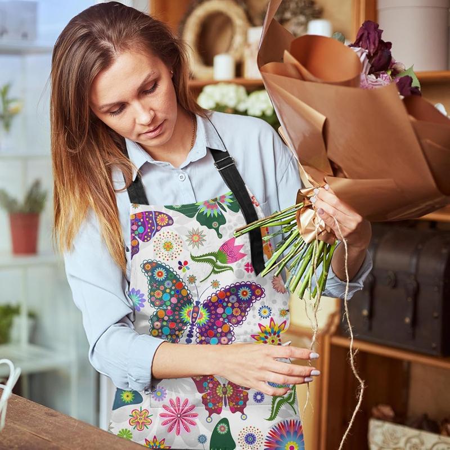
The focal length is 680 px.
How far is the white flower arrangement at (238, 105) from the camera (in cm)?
278.3
